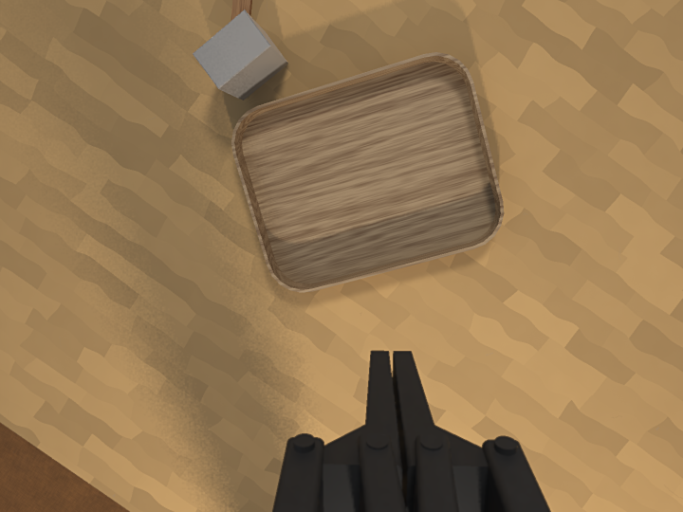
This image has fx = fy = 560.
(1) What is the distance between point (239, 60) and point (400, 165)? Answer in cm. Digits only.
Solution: 15
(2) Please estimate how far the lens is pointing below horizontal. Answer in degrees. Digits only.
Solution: 80
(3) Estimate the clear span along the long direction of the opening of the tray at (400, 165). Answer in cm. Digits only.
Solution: 19
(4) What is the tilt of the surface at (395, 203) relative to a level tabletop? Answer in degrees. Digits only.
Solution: 0
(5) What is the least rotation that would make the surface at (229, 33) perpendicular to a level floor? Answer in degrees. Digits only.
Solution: 90
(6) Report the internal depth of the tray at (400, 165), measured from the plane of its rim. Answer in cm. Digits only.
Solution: 2
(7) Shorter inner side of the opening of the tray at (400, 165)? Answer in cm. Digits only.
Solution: 15
